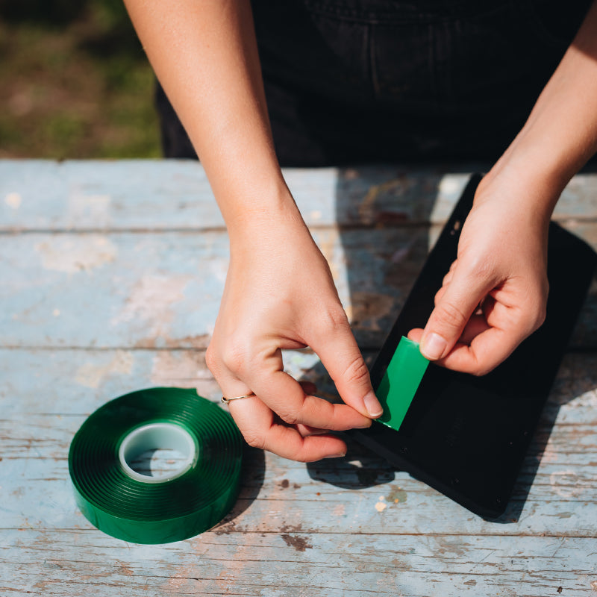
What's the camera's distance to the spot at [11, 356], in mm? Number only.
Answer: 523
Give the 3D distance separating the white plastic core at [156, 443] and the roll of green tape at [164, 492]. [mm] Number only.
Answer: 43
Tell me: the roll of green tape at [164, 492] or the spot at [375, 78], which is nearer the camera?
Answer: roll of green tape at [164, 492]
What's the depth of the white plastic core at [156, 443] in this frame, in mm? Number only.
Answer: 476
